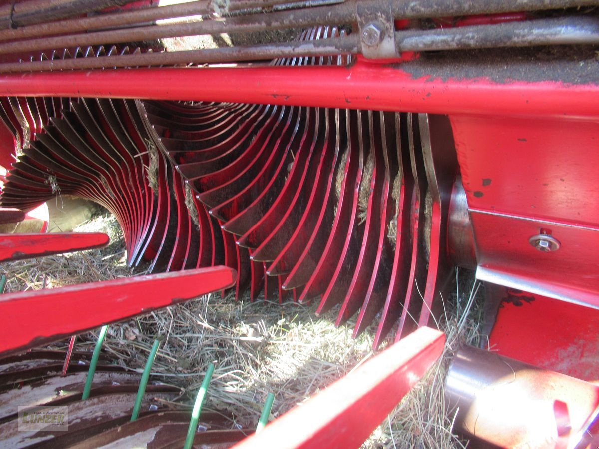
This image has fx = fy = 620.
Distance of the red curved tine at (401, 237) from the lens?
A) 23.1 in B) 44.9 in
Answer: B) 44.9 in
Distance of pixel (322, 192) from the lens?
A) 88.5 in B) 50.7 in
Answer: B) 50.7 in
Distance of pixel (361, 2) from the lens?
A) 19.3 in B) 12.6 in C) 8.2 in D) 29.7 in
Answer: D) 29.7 in
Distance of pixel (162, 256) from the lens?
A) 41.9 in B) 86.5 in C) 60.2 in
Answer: C) 60.2 in
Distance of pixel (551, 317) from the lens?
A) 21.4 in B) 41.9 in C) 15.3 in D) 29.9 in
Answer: B) 41.9 in
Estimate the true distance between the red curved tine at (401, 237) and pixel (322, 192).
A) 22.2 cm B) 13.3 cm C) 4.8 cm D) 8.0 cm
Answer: A) 22.2 cm
